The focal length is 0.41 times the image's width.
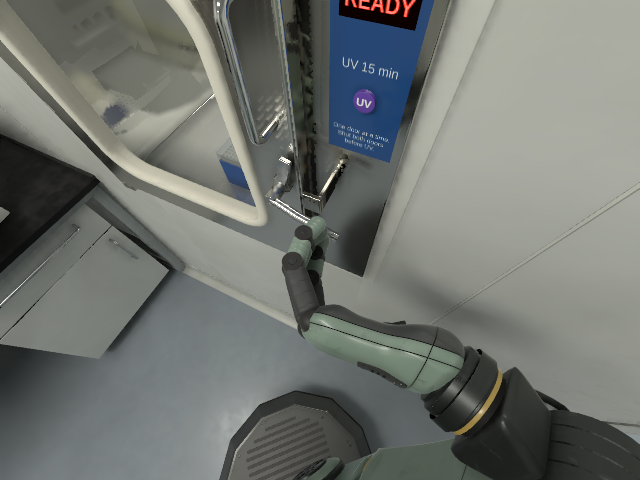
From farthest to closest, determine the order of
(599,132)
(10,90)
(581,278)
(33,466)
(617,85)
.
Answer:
(33,466)
(10,90)
(581,278)
(599,132)
(617,85)

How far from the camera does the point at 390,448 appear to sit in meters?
0.338

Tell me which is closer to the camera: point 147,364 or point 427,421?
point 427,421

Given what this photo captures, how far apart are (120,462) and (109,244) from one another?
3.089 ft

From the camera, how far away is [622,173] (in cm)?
22.7

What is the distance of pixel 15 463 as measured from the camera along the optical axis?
1196 millimetres

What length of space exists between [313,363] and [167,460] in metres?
0.732

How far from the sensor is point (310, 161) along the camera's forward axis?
0.368m

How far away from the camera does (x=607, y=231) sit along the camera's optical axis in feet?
0.900

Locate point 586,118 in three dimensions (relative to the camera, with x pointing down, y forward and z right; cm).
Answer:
(-9.1, 20.7, 20.0)

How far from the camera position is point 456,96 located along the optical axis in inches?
9.25

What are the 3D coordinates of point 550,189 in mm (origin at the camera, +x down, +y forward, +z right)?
(-48, 265, 221)

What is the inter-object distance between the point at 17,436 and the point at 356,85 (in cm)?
199.2

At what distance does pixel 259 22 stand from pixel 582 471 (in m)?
0.367

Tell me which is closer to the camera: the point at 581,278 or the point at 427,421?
the point at 581,278

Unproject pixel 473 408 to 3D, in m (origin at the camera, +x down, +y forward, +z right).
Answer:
(0.110, 0.181, 0.100)

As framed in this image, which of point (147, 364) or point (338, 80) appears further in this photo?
point (147, 364)

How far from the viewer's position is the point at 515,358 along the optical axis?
2.054ft

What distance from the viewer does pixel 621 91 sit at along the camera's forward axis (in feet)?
0.613

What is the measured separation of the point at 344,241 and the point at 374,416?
43.80 inches

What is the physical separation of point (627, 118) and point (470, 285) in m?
0.314

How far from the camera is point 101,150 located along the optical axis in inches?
23.54

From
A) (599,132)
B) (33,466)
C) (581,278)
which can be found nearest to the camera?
(599,132)
